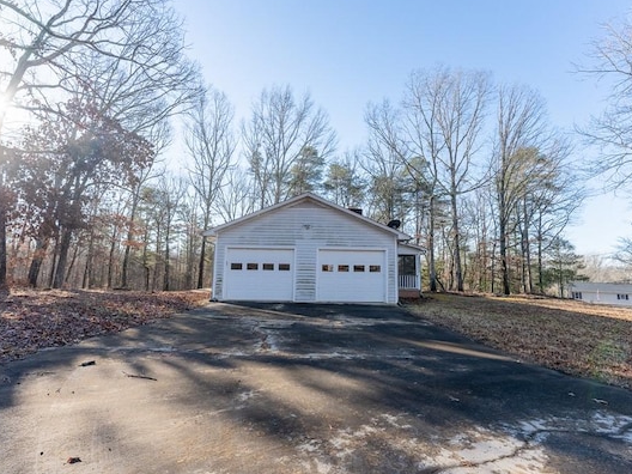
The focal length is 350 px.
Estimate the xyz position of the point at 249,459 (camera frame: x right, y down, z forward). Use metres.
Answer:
(-0.49, 1.62, 2.58)

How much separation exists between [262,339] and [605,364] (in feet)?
19.0

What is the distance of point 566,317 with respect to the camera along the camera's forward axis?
11.4 m

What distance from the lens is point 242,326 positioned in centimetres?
813

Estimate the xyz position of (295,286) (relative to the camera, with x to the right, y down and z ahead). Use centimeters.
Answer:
(-77, 181, 1283)

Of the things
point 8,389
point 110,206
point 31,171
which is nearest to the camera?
point 8,389

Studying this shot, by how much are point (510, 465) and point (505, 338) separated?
5.60m

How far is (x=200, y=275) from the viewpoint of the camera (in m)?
24.0

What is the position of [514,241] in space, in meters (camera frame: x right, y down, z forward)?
(14.52, 0.29, 25.98)

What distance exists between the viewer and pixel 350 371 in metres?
4.85

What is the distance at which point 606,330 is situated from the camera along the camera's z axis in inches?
356

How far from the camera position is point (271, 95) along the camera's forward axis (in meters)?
25.1

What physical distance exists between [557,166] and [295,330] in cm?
2136

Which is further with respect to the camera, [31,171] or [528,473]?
[31,171]

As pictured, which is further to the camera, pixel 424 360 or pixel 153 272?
pixel 153 272

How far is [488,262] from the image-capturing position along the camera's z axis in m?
26.5

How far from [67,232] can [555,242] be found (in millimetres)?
31646

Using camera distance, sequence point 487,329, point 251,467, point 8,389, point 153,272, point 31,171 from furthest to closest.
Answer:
point 153,272, point 31,171, point 487,329, point 8,389, point 251,467

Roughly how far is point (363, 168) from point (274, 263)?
15.7m

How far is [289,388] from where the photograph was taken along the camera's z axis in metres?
4.12

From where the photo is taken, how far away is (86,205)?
15485mm

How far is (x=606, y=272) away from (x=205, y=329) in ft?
219
